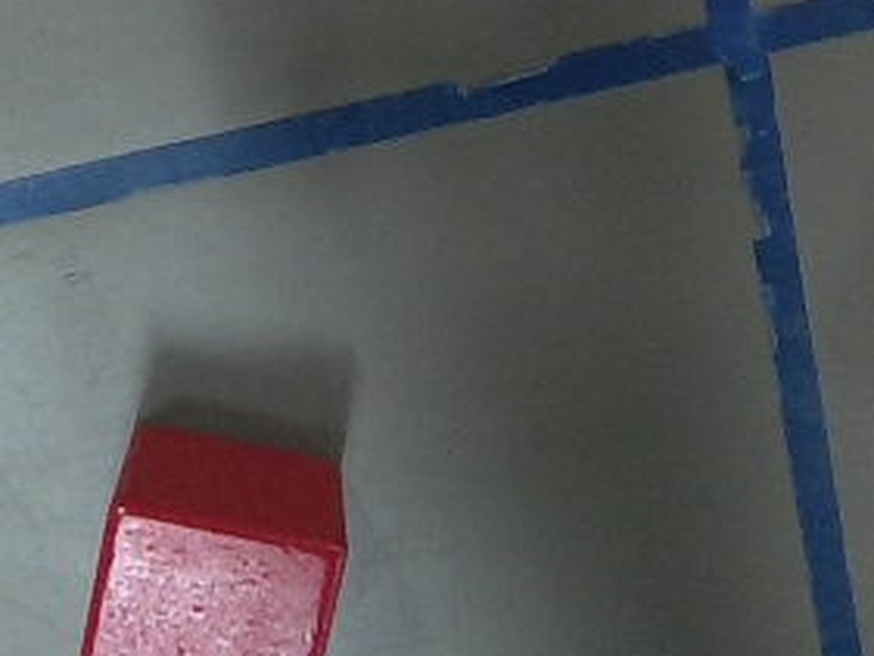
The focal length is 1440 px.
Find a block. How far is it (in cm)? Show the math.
Position in the image: (225, 533)
Endpoints: (101, 565), (330, 611)
Size in the image = √((330 - 101)² + (611 - 565)²) = 234 px
Actual size ≈ 4.8 cm
Depth = focal length × actual size / size in the image = 1440 × 4.8 / 234 = 29.5 cm
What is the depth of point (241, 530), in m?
0.293
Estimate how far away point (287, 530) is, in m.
0.297
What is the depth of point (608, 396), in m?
0.338
